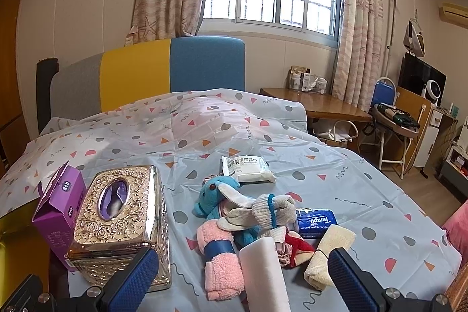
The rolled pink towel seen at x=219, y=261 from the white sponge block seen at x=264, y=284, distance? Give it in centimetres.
7.1
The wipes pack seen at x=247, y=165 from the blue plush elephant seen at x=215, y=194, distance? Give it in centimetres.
13.8
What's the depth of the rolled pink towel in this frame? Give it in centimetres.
24.9
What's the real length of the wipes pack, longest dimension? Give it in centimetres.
10.3
